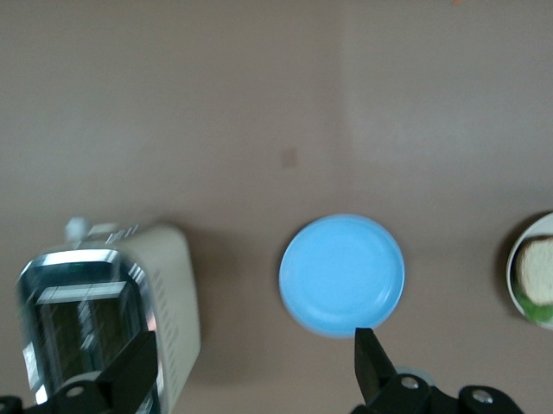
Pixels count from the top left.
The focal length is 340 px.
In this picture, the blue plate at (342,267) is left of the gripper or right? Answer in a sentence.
Horizontally, the blue plate at (342,267) is offset from the gripper to the right.

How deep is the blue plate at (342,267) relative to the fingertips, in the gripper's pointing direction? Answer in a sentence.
Only counting the approach direction, the blue plate at (342,267) is forward of the fingertip plane by 378 millimeters.

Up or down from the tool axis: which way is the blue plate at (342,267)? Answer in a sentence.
To aim directly at the blue plate at (342,267), the end effector must shift, in its own frame, down.

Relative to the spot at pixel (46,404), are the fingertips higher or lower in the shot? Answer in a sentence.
The fingertips are higher in the shot.

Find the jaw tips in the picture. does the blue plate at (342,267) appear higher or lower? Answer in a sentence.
In the picture, the blue plate at (342,267) appears higher than the jaw tips.

